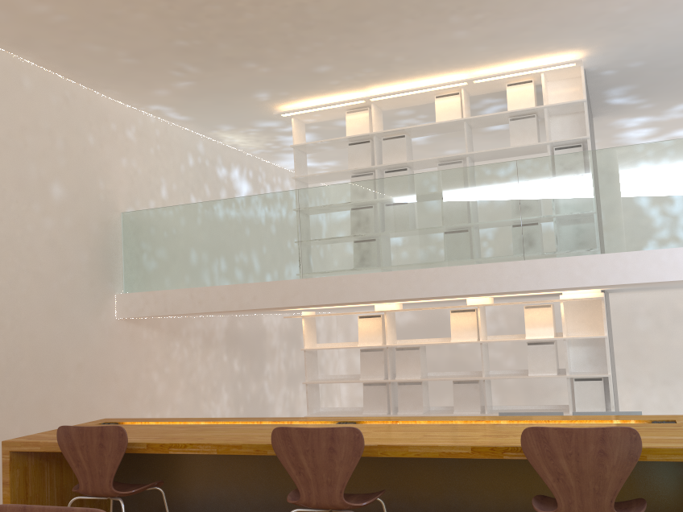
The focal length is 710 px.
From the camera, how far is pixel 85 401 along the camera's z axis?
19.9 ft

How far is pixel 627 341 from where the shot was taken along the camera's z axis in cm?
986

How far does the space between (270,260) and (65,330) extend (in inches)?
70.1

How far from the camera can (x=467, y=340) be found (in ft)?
21.5

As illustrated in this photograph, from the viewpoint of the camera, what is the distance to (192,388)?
756cm

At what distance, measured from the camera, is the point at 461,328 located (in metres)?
6.62

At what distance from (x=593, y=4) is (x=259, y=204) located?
305 centimetres

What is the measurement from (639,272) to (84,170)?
461cm

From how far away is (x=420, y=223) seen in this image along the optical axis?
18.5ft

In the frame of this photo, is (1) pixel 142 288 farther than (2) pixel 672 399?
No

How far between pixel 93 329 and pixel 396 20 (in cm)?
363

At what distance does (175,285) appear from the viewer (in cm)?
643

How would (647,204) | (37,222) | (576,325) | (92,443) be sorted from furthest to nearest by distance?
(576,325) > (37,222) > (647,204) > (92,443)

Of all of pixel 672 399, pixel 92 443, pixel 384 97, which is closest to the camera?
pixel 92 443

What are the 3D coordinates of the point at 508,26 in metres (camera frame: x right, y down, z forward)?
(1.30, -1.79, 5.55)

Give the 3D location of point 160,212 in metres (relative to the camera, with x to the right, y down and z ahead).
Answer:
(-1.65, -0.39, 6.54)

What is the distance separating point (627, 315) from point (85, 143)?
7.39m

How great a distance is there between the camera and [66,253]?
600 cm

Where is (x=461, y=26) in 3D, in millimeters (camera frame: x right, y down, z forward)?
(923, -1767, 5514)

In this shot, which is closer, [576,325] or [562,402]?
[576,325]

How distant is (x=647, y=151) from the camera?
5050 mm

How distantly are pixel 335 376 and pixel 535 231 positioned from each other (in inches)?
114
